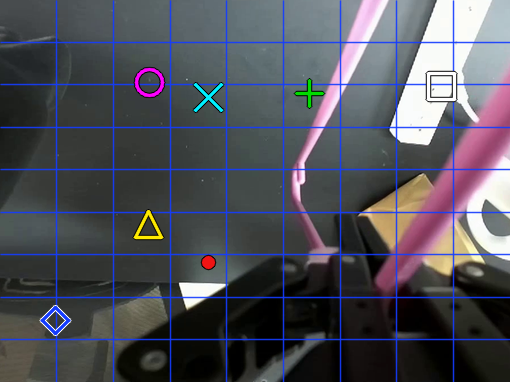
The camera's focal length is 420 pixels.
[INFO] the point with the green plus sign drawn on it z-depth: 57.0cm.
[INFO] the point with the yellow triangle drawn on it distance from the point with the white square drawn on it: 47.5cm.
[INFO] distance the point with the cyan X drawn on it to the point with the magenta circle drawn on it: 7.5cm.
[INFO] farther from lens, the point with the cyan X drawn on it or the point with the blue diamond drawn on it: The point with the blue diamond drawn on it.
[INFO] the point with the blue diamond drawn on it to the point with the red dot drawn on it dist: 32.5cm.
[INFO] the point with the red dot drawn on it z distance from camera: 71.7cm.
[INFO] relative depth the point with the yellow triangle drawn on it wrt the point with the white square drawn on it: 8.9cm.
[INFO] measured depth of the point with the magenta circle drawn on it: 53.5cm.
